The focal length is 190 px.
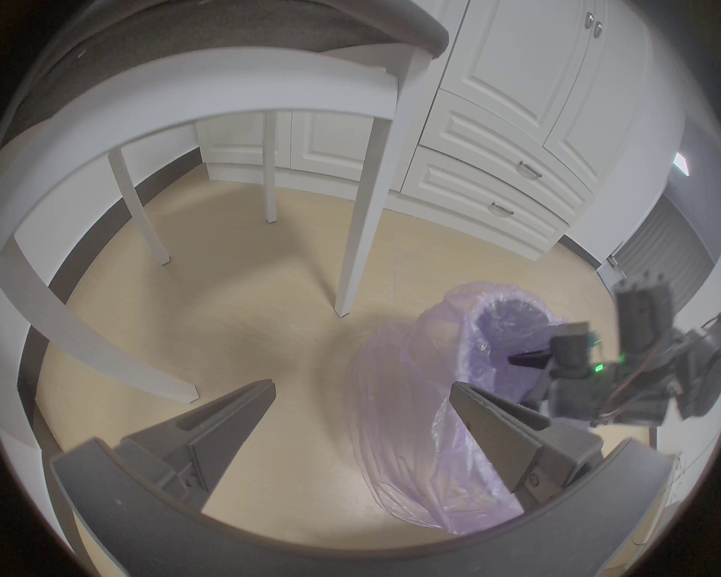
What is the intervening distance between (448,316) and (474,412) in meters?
0.11

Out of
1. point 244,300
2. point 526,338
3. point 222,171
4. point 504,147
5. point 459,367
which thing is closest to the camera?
point 459,367

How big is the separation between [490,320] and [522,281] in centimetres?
69.6

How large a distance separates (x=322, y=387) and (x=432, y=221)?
0.71 meters

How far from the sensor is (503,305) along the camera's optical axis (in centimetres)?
19.1

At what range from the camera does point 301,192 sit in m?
0.68

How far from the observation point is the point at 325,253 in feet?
1.68

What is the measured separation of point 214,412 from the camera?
54 millimetres

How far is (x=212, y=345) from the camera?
12.12 inches

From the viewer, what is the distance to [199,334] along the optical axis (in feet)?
1.03

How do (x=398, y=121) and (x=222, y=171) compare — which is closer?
(x=398, y=121)

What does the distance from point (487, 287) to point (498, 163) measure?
0.60 meters

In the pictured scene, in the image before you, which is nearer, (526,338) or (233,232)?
(526,338)

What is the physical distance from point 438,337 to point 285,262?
411mm

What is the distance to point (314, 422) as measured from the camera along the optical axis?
277 millimetres

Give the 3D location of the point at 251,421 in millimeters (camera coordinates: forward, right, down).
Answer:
(70, -49, 59)

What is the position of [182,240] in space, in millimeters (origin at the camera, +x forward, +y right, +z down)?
(434, -515, -141)

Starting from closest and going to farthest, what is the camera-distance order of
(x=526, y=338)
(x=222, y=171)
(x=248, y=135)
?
(x=526, y=338) → (x=248, y=135) → (x=222, y=171)

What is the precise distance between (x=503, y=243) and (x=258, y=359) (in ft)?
3.29

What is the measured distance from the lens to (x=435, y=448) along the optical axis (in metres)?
0.11

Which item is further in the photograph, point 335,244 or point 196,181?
point 196,181

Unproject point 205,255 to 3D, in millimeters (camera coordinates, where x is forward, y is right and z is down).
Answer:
(423, -403, -88)

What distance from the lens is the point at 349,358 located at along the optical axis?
356 mm
